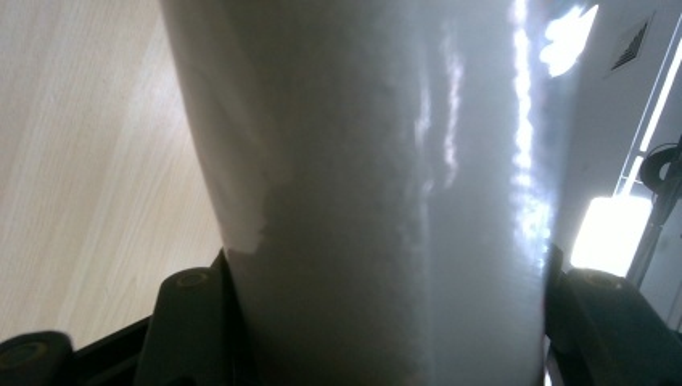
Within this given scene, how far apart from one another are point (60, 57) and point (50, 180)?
6.1cm

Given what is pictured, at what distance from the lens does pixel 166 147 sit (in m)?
0.252

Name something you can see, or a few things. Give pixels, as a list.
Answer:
- bag (378, 193)

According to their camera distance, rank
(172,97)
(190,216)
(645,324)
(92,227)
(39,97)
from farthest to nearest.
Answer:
(190,216)
(172,97)
(92,227)
(39,97)
(645,324)

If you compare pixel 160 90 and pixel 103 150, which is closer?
pixel 103 150

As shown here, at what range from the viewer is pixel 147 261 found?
283 millimetres

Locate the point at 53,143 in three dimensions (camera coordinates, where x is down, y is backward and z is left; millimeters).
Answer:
(-24, -166, 137)

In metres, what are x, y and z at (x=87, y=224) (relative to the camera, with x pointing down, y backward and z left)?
(0.018, -0.206, 0.150)

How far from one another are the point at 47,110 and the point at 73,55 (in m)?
0.028

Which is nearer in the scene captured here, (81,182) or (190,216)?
(81,182)

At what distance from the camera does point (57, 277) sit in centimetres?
19.8

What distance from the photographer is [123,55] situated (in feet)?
0.611

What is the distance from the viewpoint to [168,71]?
225mm

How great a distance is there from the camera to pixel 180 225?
0.315 meters

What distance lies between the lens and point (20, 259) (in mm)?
172

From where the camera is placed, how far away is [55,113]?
0.530ft

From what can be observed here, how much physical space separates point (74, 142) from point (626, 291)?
226 millimetres
